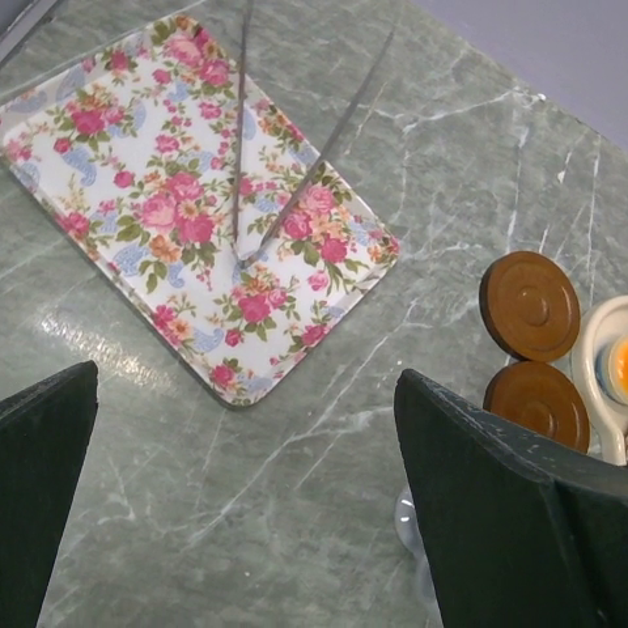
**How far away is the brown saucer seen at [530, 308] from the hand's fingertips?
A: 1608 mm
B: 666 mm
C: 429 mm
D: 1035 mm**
C: 429 mm

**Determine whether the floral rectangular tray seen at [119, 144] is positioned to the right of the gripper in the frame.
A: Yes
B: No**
B: No

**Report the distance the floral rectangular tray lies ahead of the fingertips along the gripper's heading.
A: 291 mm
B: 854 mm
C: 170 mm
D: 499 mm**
A: 291 mm

